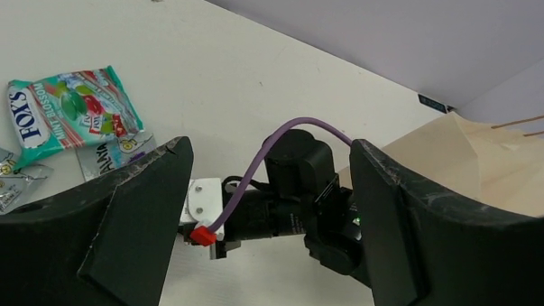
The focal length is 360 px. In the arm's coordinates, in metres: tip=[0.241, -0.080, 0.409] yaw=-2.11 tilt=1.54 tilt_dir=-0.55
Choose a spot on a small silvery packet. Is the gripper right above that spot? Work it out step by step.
Small silvery packet: at (101, 159)
Going straight down, the gripper lands at: (112, 292)
Error right in the image ≈ -0.061 m
Error up in the image ≈ 0.163 m
Image right, in the arm's axes = (cos(yaw), sin(yaw)) = (cos(-2.11), sin(-2.11)) = (-0.513, -0.858)
Image up, in the arm's axes = (-sin(yaw), cos(yaw)) = (0.858, -0.513)
Move = error right * image right + error up * image up = -0.061 * (-0.513, -0.858) + 0.163 * (0.858, -0.513) = (0.171, -0.031) m
Goal = tip + move = (0.241, -0.080) + (0.171, -0.031) = (0.412, -0.111) m
Length of the move = sqrt(0.171^2 + (-0.031)^2) = 0.174 m
Lined up (within 0.02 m)? 0.174 >= 0.02, so no
